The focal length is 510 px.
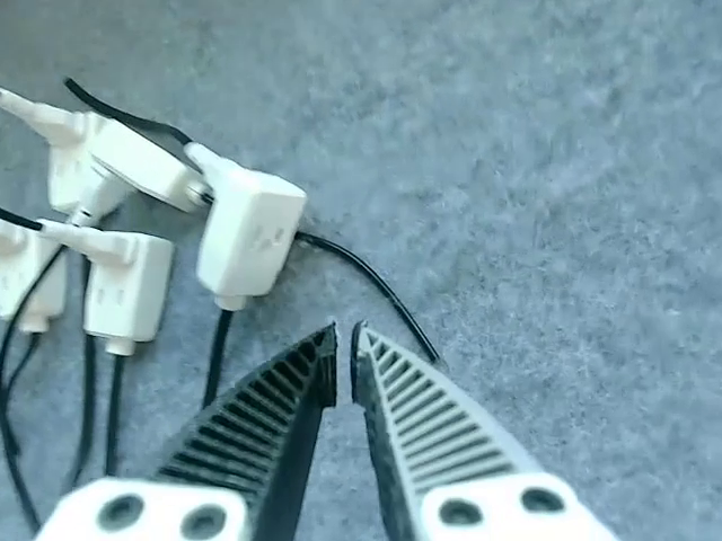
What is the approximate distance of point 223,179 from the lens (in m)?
0.186

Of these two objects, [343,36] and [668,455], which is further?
[343,36]

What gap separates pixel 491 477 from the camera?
81 mm

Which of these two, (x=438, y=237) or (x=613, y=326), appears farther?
(x=438, y=237)

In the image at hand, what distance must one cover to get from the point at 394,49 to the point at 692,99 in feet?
0.375

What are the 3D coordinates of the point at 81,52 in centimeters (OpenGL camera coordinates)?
(-16.1, 12.8, -29.6)

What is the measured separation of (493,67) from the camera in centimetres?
20.1

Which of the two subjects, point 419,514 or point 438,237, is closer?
point 419,514

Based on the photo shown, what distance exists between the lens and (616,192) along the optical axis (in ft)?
0.580

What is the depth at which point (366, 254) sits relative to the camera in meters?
0.207

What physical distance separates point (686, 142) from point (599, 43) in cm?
4.9

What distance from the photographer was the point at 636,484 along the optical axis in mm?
161

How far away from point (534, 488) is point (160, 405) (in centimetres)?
19.5

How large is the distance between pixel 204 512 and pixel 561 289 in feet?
0.469

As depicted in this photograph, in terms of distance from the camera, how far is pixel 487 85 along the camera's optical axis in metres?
0.200

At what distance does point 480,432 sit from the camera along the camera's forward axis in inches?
3.57

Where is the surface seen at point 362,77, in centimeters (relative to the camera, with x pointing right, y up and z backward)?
(0.1, 8.5, -22.2)

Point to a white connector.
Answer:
(251, 231)
